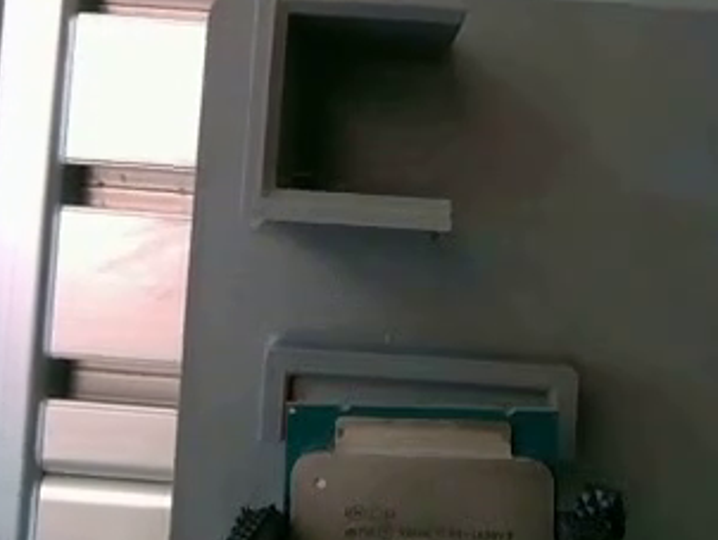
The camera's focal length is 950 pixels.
Pixel x=82, y=167 is at a depth of 8 inches.
The z-distance from the camera to the grey tray at x=674, y=372 is 7 inches.
The z-distance from the camera to pixel x=450, y=448 is 6 inches.
Between pixel x=712, y=308 and pixel x=267, y=120, the object deeper in the scene is pixel x=712, y=308.
In this image, the depth of pixel x=479, y=529 is roughly 6 inches.
From pixel x=82, y=167 to the grey tray at x=674, y=372 it is 5 inches.
distance from pixel x=267, y=120 to pixel x=53, y=250 is roughly 3 inches
